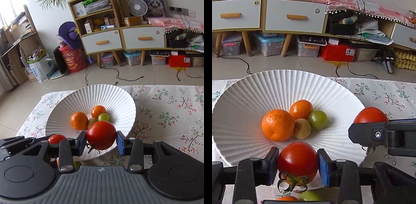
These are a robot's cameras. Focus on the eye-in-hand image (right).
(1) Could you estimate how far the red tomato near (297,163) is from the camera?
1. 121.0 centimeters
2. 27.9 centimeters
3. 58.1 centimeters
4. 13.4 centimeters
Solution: 4. 13.4 centimeters
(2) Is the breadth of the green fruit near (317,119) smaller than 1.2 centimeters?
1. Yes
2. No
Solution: 2. No
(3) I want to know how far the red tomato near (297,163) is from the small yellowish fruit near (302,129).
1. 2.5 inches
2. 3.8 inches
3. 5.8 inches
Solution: 2. 3.8 inches
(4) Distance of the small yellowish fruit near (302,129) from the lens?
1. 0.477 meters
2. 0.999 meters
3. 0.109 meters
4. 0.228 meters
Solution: 4. 0.228 meters
